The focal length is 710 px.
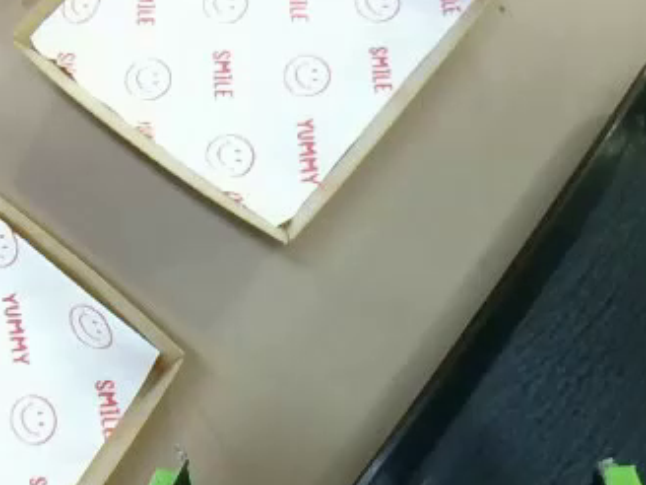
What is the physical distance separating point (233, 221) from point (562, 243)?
12.2cm

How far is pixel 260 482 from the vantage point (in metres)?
0.24

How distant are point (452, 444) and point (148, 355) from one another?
0.11 metres

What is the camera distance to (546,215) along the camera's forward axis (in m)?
0.24

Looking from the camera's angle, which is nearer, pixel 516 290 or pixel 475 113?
pixel 516 290

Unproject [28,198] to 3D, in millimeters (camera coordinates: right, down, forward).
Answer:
(-113, -18, 258)

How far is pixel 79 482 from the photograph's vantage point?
0.778ft

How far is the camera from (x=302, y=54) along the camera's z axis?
27.1 cm

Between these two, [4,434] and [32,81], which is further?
[32,81]

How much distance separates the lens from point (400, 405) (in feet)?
0.82

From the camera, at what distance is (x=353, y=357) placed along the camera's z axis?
0.25 m

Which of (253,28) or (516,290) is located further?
(253,28)

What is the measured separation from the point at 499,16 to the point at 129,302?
0.19 meters

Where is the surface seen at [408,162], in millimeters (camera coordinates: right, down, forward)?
(32, -30, 269)

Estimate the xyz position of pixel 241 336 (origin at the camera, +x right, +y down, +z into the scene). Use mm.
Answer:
(-29, 33, 252)

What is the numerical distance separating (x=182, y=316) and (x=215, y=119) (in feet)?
0.24

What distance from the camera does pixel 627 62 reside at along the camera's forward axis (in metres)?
0.29

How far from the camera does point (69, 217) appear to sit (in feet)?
0.85

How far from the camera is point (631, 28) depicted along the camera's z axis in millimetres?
292

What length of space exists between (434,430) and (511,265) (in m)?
0.06

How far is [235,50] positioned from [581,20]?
150 mm
